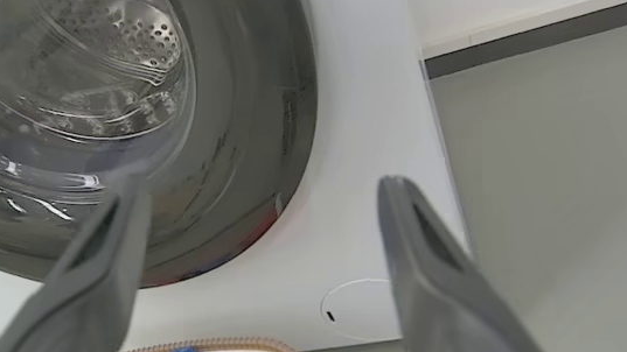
Pick the nearer of pixel x=378, y=71 and pixel x=166, y=100.
Answer:
Pixel x=378, y=71
Quick one: depth of pixel x=186, y=305? Answer in millimetres. Roughly is fine. Spell it out.
Answer:
Six hundred sixty-five millimetres
Tell me the distance from the viewpoint to pixel x=186, y=143. Answer in millimetres. Roughly is fine. Spell it out.
Answer:
Four hundred eighty-five millimetres
I'd like the distance from the camera to pixel x=599, y=245. Answer in millimetres. Roughly is fine. Spell it out.
Answer:
Seven hundred forty-four millimetres
